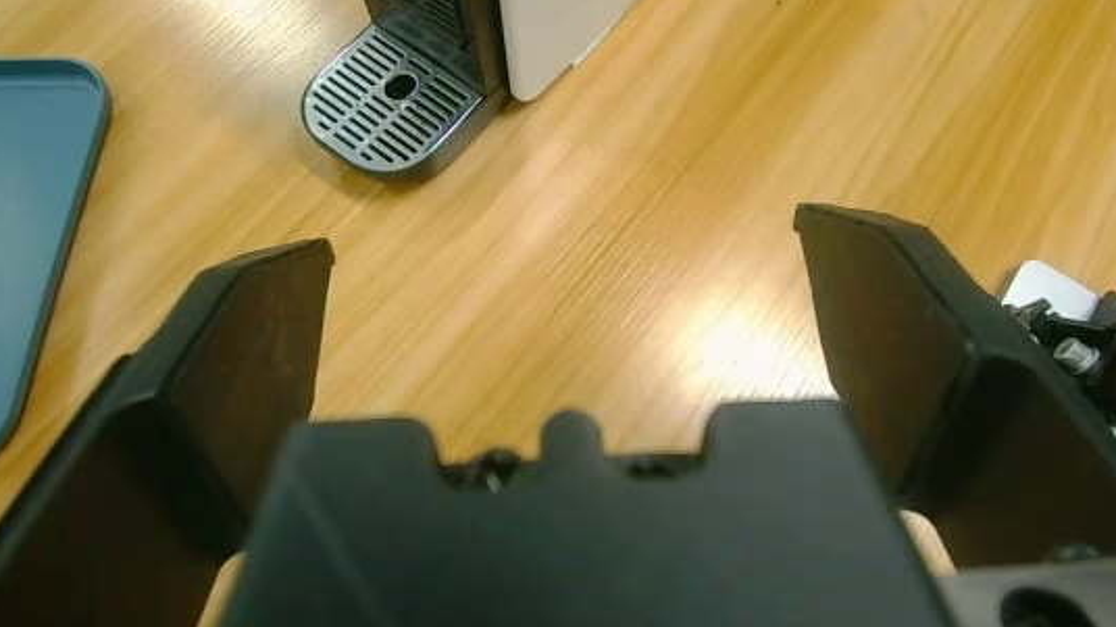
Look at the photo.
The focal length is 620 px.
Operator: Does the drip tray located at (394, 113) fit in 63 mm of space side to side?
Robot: no
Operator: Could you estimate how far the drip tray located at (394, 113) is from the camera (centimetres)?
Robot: 33.4 cm
